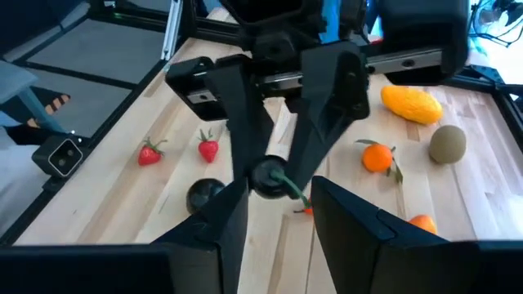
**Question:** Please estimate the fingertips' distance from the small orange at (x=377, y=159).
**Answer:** The fingertips are 13.9 in from the small orange at (x=377, y=159).

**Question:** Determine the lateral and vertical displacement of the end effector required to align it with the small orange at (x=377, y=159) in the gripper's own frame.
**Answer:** To center the small orange at (x=377, y=159) on the tool axis, the gripper moves 6.8 in to the right and 4.4 in down.

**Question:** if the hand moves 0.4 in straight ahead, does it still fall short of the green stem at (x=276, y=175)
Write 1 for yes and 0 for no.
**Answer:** 1

